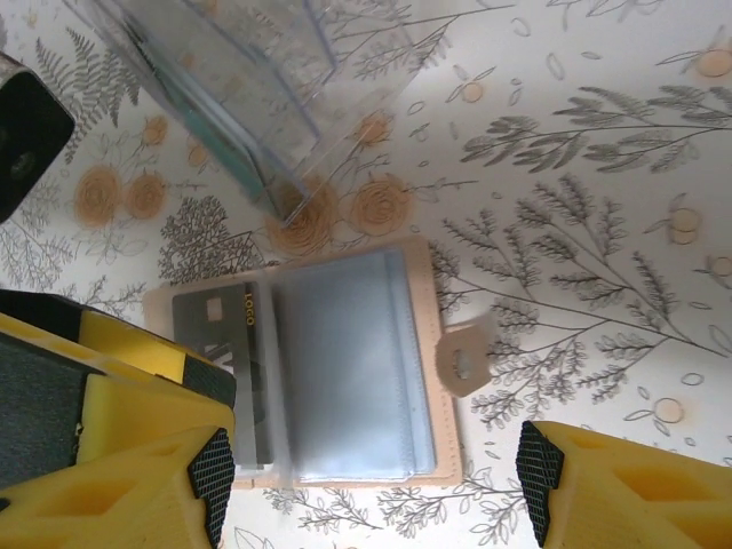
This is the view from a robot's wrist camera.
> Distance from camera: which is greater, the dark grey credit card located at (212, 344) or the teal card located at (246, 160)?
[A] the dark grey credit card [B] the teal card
[A]
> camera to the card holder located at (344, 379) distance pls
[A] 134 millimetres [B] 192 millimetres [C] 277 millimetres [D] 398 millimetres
[B]
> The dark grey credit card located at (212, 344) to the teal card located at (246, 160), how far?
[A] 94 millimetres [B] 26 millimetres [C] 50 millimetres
[A]
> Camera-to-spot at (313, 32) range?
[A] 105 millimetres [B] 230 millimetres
[B]
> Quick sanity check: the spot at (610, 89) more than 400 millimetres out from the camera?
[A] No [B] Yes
[A]
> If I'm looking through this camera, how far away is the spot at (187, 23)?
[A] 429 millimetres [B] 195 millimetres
[B]
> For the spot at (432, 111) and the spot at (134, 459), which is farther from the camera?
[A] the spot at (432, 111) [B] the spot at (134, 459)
[A]
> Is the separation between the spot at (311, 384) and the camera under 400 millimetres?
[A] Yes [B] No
[A]
